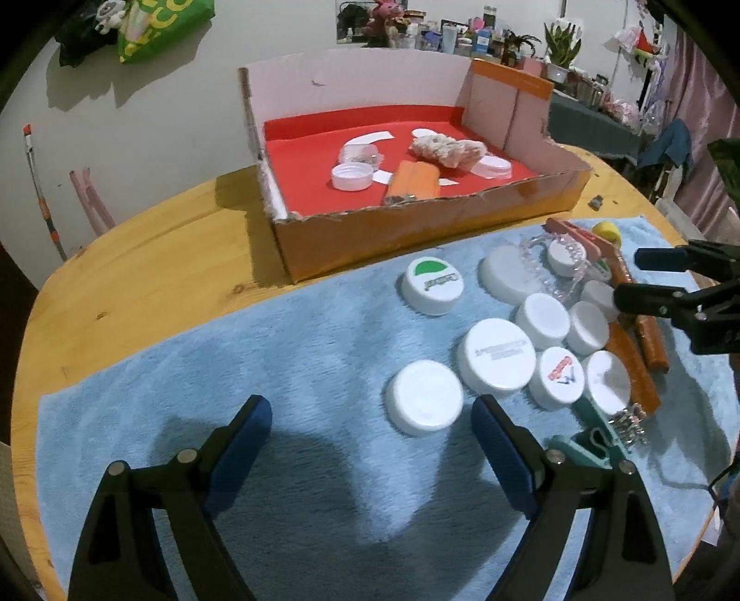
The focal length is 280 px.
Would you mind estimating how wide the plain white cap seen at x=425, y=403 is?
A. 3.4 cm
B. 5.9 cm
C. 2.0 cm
A
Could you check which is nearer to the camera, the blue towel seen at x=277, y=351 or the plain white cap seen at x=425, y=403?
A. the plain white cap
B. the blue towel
A
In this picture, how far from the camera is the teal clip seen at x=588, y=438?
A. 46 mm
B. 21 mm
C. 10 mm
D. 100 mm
D
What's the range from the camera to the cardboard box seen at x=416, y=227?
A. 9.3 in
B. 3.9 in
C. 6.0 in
C
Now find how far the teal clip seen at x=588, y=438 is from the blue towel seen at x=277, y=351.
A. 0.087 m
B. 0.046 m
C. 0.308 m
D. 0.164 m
D
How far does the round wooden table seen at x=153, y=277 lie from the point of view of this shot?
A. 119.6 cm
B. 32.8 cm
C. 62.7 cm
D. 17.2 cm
D
